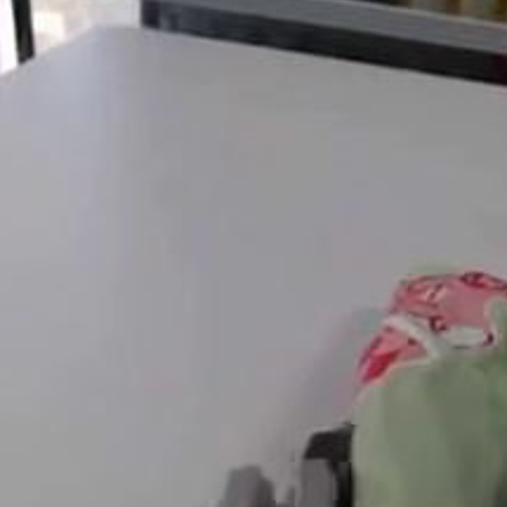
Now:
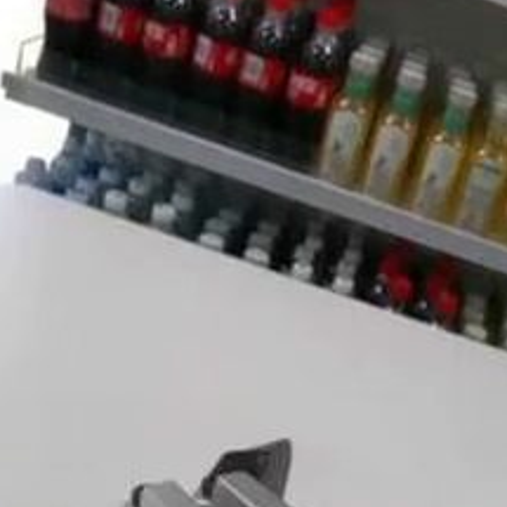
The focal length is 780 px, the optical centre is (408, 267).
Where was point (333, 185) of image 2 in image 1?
[428, 11]
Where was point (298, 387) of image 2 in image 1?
[475, 175]
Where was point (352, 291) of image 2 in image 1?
hidden
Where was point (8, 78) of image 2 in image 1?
out of view
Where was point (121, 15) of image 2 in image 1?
out of view
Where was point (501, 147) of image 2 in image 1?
out of view
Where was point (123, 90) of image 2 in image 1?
out of view
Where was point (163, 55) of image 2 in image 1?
out of view
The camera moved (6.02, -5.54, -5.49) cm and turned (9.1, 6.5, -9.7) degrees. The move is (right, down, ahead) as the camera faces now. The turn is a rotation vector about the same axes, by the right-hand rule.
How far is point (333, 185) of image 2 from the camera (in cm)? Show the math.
In image 1: (428, 11)
Lens distortion: small
Without the rotation = (428, 11) rotated by (-9.1, -6.5, 9.7) degrees = (372, 141)
Parallax in y = 141 - 185 = -44 px
Pixels from centre = 141 - 267 = -126 px
Depth = (focal length * move down - pixels from centre * move ahead) / parallax = (780 * (-5.54) - (-126) * (-5.49)) / (-44) = (-4321.2 - 691.74) / (-44) = -5012.94 / (-44) = 113.9 cm
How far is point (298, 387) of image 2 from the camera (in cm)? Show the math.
In image 1: (475, 175)
Lens distortion: small
Without the rotation = (475, 175) rotated by (-9.1, -6.5, 9.7) degrees = (390, 304)
Parallax in x = 390 - 298 = 92 px
Pixels from centre = 390 - 408 = -18 px
Depth = (focal length * move right - pixels from centre * move ahead) / parallax = (780 * 6.02 - (-18) * (-5.49)) / 92 = (4695.6 - 98.82) / 92 = 4596.78 / 92 = 50.0 cm
